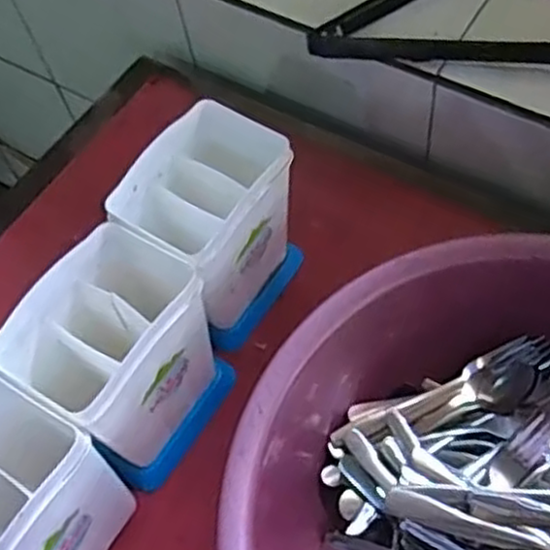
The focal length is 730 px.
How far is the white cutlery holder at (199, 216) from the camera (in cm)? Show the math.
Opposite edges: (160, 132), (287, 286)
Physical size ≈ 16.4 cm
Size in pixels = √((287 − 160)² + (286 − 132)²) = 200 px
Distance = focal length × physical size / size in pixels = 730 × 16.4 / 200 = 59.9 cm
